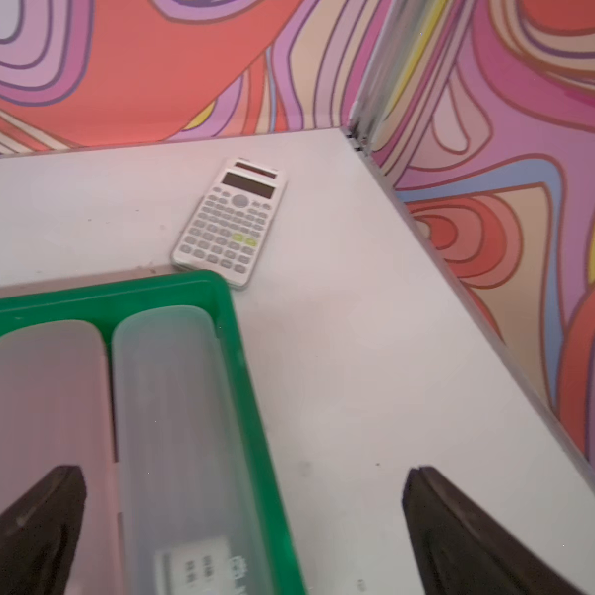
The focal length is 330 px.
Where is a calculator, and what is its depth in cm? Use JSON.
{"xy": [221, 240], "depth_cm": 34.0}
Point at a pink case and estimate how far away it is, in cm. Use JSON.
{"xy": [43, 405], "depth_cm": 21.1}
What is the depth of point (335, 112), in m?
0.519
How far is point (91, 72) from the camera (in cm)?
38.2
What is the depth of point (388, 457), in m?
0.267
